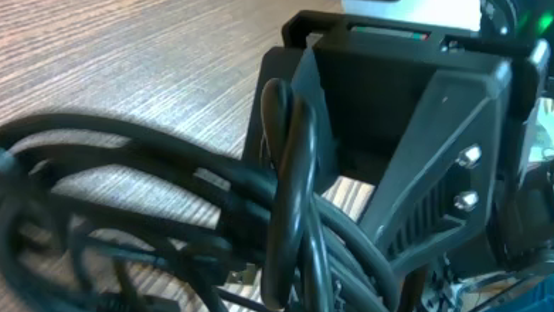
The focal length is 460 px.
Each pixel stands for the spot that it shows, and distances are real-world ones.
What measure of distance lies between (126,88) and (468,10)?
0.762 ft

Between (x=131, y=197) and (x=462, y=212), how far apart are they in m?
0.201

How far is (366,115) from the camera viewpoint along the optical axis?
6.77 inches

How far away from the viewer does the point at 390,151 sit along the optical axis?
17.7 cm

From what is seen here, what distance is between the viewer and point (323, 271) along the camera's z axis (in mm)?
87

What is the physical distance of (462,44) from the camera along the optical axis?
0.150m

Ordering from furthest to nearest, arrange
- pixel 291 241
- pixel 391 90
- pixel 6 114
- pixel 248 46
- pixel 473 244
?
1. pixel 473 244
2. pixel 248 46
3. pixel 6 114
4. pixel 391 90
5. pixel 291 241

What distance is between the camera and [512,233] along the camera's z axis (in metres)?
0.419

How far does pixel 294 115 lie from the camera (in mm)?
107

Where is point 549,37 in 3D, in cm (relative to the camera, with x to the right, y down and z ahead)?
(13.2, -5.8, 21.1)

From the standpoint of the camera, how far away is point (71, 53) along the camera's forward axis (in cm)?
29.4

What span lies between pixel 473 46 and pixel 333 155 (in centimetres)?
7.1

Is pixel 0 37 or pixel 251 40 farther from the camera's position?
pixel 251 40

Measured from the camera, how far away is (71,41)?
29.7 centimetres

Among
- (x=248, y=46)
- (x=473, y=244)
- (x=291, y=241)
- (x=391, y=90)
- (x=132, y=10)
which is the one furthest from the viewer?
(x=473, y=244)

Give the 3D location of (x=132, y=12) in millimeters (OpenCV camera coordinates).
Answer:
(-102, -103, 342)

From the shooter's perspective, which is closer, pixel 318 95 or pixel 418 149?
pixel 418 149

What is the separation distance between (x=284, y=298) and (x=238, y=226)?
0.034 meters

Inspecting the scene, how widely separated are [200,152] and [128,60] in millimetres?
237

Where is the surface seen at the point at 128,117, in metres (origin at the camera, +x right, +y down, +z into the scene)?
(-0.094, -0.025, 0.306)

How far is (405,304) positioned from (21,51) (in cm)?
36.6

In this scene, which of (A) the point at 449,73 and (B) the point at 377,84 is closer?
(A) the point at 449,73

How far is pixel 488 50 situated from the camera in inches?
5.74
